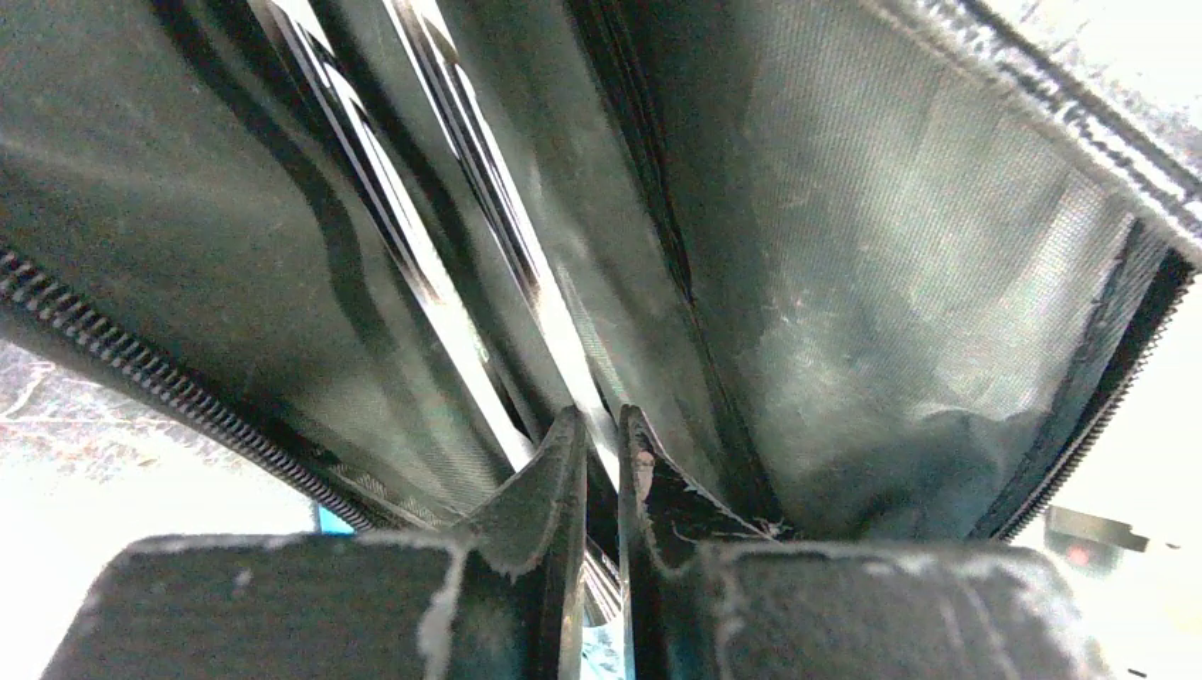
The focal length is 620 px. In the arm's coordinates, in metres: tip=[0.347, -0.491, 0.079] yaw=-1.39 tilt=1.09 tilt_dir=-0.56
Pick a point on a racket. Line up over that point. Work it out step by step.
Racket: at (448, 315)
Going straight down, the gripper lands at: (486, 392)
Error right in the picture ≈ -0.014 m
Error up in the picture ≈ 0.024 m
Picture right, in the arm's axes = (cos(yaw), sin(yaw)) = (cos(-1.39), sin(-1.39)) = (0.180, -0.984)
Picture up, in the arm's axes = (-sin(yaw), cos(yaw)) = (0.984, 0.180)
Move = error right × picture right + error up × picture up = -0.014 × (0.180, -0.984) + 0.024 × (0.984, 0.180) = (0.021, 0.018) m
New position = tip + move = (0.347, -0.491) + (0.021, 0.018) = (0.368, -0.473) m
Length of the move = √(0.021² + 0.018²) = 0.028 m
Lined up before moving (within 0.02 m)? 0.028 ≥ 0.02, so no
